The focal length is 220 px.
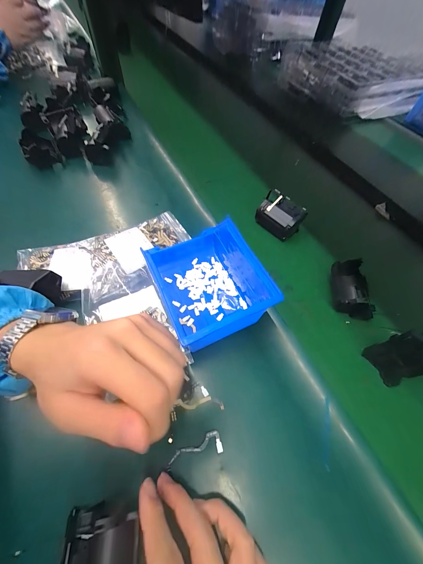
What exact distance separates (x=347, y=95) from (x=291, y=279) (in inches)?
22.33

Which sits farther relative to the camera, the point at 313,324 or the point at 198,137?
the point at 198,137

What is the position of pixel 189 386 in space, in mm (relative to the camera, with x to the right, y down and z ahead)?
(-23, 110, 235)

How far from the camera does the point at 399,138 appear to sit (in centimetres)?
70.0

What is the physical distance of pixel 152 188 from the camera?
0.401 m

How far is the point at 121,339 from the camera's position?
0.146 meters

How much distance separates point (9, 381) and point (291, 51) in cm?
102.0

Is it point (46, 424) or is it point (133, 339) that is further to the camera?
point (46, 424)

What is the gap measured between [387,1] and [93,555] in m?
1.738

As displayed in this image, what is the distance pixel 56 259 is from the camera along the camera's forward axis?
0.299m

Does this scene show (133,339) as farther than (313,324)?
No

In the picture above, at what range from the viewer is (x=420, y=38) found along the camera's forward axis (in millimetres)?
1094

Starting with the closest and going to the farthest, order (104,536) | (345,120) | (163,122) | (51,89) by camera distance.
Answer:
(104,536) → (51,89) → (345,120) → (163,122)

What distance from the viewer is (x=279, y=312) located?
288mm

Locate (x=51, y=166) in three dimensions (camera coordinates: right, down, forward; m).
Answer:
(-0.292, -0.211, 0.409)

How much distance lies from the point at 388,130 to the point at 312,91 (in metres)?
0.262

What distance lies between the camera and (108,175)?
42.4 cm

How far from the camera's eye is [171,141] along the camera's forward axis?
0.996 m

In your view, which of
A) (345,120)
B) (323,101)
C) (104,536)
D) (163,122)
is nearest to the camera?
(104,536)

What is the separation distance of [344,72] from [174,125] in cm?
60.4

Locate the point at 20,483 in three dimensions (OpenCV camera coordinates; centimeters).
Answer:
(-20.7, 21.8, 24.4)

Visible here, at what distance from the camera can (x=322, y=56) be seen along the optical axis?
2.196 ft

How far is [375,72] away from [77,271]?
37.43 inches
